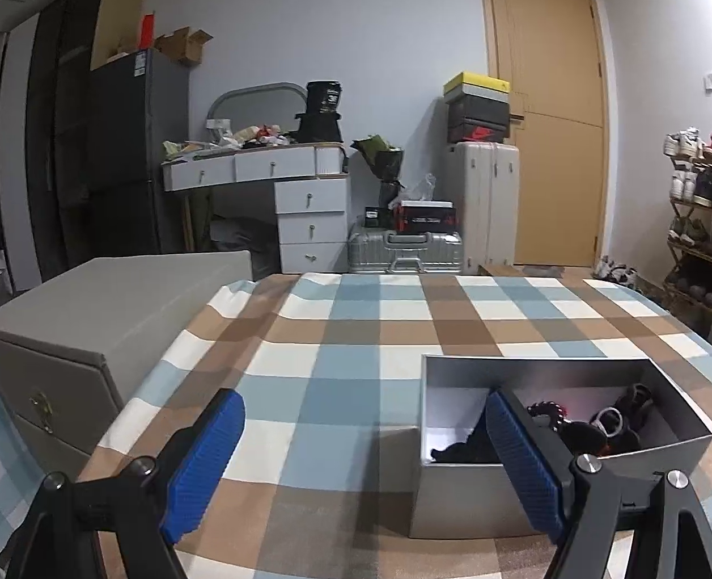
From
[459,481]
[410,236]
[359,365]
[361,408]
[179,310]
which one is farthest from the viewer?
[410,236]

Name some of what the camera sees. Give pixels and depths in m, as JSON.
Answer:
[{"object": "open silver box", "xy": [467, 506], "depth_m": 0.137}, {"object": "grey storage box", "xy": [98, 324], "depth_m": 0.311}, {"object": "drawer desk", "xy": [280, 199], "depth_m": 1.592}]

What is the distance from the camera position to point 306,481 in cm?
19.5

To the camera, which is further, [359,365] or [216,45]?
[216,45]

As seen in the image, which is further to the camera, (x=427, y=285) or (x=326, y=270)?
(x=326, y=270)

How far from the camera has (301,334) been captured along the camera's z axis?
0.388 meters

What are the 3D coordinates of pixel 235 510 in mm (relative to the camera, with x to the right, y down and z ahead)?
(-73, 130, 169)

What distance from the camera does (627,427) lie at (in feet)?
0.543

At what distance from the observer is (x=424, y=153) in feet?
6.306

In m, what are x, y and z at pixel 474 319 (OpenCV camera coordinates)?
(0.146, 0.037, 0.415)

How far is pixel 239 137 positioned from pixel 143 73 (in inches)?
27.62

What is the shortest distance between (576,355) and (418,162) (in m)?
1.823

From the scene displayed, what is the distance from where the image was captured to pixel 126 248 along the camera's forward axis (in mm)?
1674

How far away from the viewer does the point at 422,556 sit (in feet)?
0.461

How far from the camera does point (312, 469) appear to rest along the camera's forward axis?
205 mm

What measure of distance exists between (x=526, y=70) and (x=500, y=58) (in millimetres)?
187

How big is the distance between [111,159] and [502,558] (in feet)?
7.116

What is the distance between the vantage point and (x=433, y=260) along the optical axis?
4.625ft
